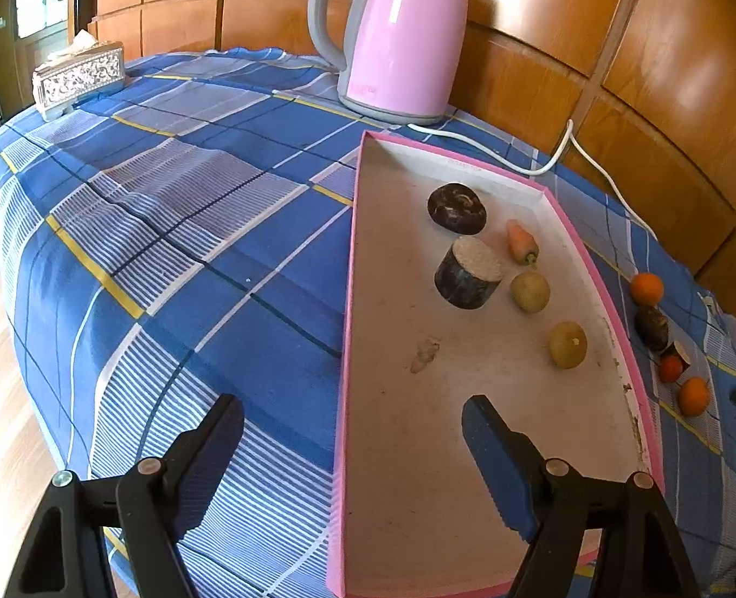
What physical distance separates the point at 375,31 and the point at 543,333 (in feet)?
1.113

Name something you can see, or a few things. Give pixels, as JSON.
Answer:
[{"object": "tray", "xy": [354, 308]}]

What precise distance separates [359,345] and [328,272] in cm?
5.0

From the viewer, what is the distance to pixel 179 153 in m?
0.245

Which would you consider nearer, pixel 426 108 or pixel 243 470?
pixel 243 470

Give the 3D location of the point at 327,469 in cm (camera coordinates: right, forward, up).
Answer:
(-1.6, 12.4, -7.0)

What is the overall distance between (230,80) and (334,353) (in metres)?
0.465

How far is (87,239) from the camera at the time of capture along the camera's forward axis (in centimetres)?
16.1

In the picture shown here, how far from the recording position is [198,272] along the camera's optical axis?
165mm

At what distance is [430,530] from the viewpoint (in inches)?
4.33

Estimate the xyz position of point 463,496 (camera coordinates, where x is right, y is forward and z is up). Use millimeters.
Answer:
(42, 122, -85)

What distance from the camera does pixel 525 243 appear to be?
224 millimetres

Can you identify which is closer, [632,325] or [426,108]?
[632,325]

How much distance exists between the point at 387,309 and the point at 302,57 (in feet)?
1.924

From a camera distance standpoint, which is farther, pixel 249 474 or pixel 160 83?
pixel 160 83

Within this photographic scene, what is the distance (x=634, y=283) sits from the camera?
0.268m

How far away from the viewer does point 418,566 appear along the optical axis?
0.325 ft

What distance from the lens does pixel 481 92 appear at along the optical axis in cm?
43.6
